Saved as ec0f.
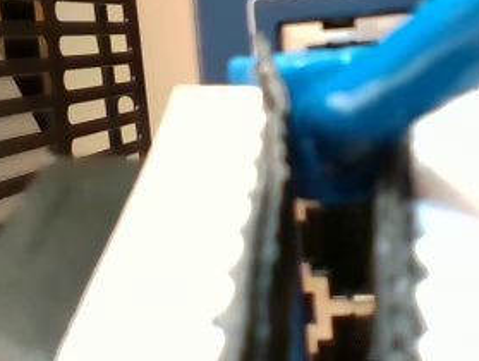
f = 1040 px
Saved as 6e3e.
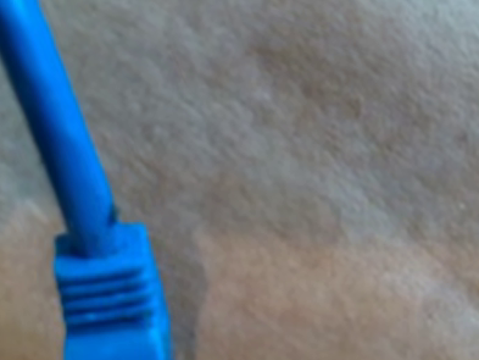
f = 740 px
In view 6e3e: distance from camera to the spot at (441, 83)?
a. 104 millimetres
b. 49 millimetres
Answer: a. 104 millimetres
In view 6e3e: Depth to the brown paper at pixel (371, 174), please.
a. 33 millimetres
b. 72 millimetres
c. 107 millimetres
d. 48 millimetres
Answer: c. 107 millimetres
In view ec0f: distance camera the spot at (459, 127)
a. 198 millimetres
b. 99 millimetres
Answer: b. 99 millimetres
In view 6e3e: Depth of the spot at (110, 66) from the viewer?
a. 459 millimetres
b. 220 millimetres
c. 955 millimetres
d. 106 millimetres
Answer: d. 106 millimetres
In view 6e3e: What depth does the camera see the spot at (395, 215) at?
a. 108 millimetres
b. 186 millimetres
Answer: a. 108 millimetres
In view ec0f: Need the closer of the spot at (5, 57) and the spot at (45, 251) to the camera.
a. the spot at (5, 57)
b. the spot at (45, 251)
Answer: b. the spot at (45, 251)
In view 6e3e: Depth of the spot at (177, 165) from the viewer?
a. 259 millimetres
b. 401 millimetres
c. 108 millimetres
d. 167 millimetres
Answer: c. 108 millimetres
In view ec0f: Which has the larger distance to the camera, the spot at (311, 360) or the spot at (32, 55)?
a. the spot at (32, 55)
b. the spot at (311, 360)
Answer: a. the spot at (32, 55)
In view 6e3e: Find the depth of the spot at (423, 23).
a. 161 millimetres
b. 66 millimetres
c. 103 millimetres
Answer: c. 103 millimetres
